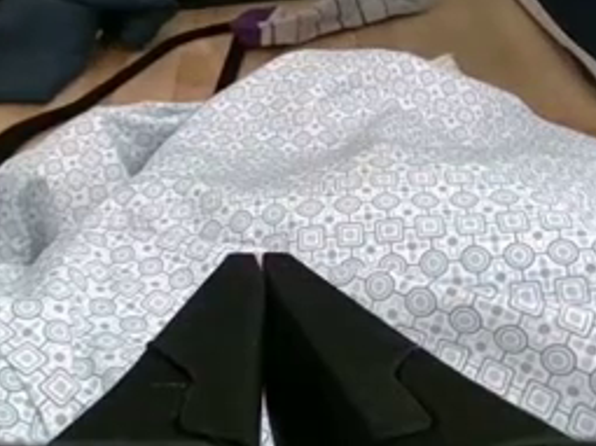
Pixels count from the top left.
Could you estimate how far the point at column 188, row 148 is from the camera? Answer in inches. Its depth is about 11.4 inches.
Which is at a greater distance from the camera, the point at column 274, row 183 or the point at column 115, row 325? The point at column 274, row 183.
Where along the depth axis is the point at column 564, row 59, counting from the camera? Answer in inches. I'd estimate 21.0 inches.
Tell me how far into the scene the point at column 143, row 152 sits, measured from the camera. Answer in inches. The depth is 12.2 inches.
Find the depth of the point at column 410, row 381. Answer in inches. The depth is 2.8 inches.
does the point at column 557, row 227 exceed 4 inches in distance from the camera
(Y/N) Y
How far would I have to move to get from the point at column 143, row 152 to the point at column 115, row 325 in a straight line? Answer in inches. roughly 5.2 inches
